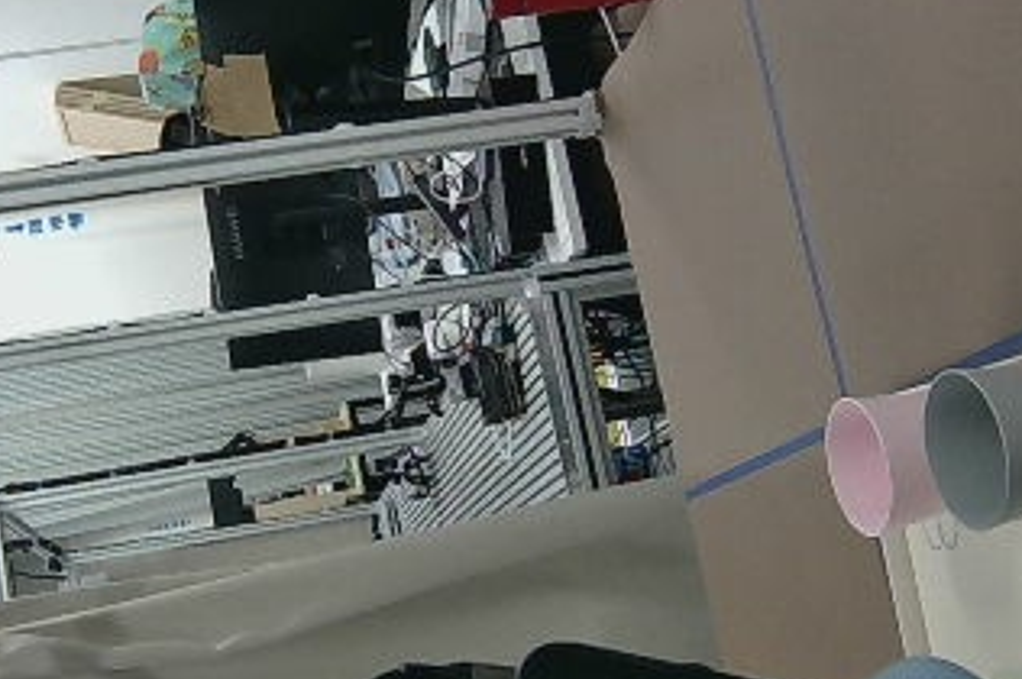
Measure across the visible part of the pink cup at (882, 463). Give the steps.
Actual size ≈ 6.8 cm
Edge pixels: (873, 399), (891, 527)
Size in pixels = sqrt((891 - 873)^2 + (527 - 399)^2) = 129 px
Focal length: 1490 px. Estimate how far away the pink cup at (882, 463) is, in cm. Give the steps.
Depth = focal length * actual size / size in pixels = 1490 * 6.8 / 129 = 78.5 cm
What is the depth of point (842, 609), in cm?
108.0
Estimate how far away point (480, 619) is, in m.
1.906
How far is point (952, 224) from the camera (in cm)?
83.7
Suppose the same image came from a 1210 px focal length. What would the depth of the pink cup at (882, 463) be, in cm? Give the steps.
Depth = focal length * actual size / size in pixels = 1210 * 6.8 / 129 = 63.8 cm
